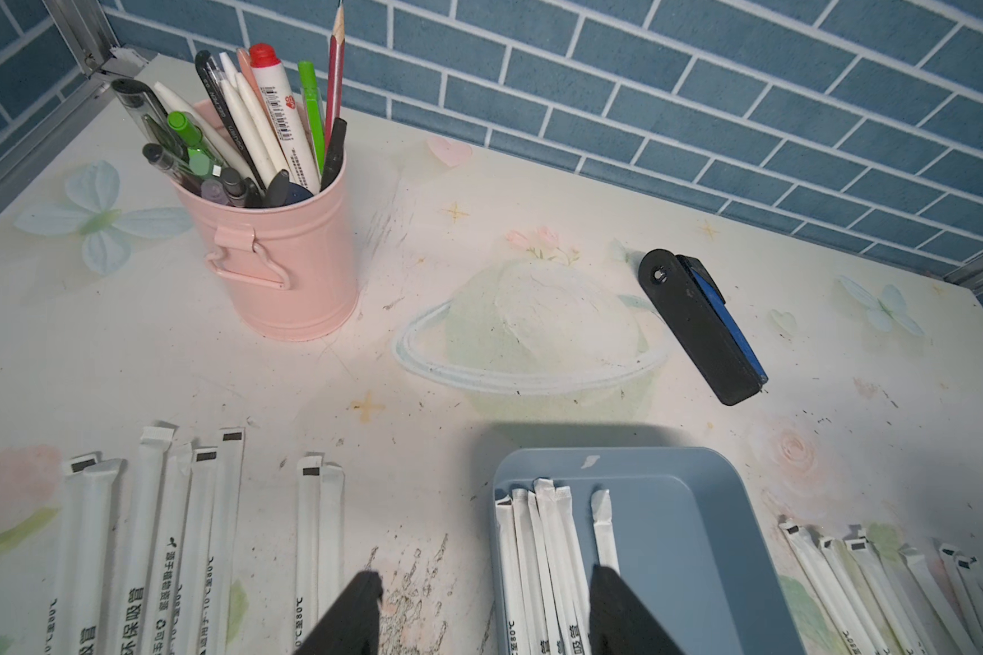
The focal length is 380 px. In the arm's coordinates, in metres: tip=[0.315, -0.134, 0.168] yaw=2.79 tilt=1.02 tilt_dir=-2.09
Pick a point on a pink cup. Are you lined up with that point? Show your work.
Pink cup: at (280, 253)
Where the gripper would land if it went straight down: (415, 587)
Gap right in the image: about -0.099 m
Gap up in the image: about 0.153 m
Image right, in the arm's axes = (cos(yaw), sin(yaw)) = (cos(2.79), sin(2.79)) = (-0.939, 0.344)
Image up, in the arm's axes = (-sin(yaw), cos(yaw)) = (-0.344, -0.939)
Move = gap right * image right + gap up * image up = -0.099 * (-0.939, 0.344) + 0.153 * (-0.344, -0.939) = (0.040, -0.178) m
Target = tip + move = (0.315, -0.134) + (0.040, -0.178) = (0.355, -0.312) m
Length of the move = sqrt(0.040^2 + (-0.178)^2) = 0.182 m
Lined up (within 0.02 m)? 0.182 >= 0.02, so no
